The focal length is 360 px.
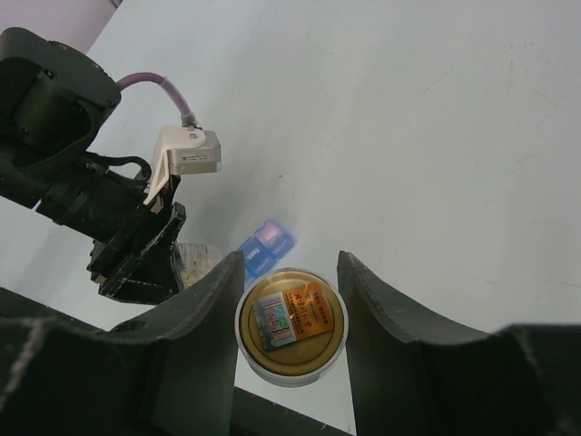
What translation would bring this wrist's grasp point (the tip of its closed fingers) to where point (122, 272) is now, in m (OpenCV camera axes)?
(-0.140, 0.026, 0.139)

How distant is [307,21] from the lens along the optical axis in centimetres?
57.1

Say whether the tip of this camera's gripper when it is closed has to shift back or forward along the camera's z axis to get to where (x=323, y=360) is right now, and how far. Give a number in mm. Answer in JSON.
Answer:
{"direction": "back", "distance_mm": 39}

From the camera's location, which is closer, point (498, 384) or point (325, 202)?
point (498, 384)

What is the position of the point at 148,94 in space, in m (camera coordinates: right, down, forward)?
(-0.262, -0.226, 0.631)

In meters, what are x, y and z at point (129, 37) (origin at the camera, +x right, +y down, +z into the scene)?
(-0.350, -0.387, 0.744)

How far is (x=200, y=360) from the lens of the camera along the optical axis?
79 millimetres

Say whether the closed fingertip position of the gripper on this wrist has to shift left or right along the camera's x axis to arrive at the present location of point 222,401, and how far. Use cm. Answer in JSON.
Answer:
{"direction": "left", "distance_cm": 1.9}

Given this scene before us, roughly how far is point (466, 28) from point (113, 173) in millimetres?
460

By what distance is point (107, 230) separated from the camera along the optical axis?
0.285 meters

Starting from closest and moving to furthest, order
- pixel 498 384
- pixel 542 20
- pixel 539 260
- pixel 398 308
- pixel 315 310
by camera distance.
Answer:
1. pixel 498 384
2. pixel 398 308
3. pixel 315 310
4. pixel 539 260
5. pixel 542 20

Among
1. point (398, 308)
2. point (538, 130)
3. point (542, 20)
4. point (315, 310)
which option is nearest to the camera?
point (398, 308)

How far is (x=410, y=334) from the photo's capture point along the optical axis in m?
0.066

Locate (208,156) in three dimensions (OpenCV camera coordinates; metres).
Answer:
(-0.069, -0.051, 0.283)

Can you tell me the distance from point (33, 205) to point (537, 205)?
17.26 inches

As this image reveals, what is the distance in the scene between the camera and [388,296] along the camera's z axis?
3.73 inches

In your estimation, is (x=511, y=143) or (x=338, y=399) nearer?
(x=338, y=399)

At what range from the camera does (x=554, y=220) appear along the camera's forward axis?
32.9cm

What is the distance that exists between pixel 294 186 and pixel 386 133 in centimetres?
12.8

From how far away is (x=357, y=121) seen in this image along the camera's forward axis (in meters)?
0.452

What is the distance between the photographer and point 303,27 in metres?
0.567

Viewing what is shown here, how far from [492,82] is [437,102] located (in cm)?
6.5

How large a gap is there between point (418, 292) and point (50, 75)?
1.108 ft

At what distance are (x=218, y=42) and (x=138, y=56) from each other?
0.188m

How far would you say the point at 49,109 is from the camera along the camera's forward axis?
0.226 meters

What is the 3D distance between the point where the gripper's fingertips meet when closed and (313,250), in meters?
0.248
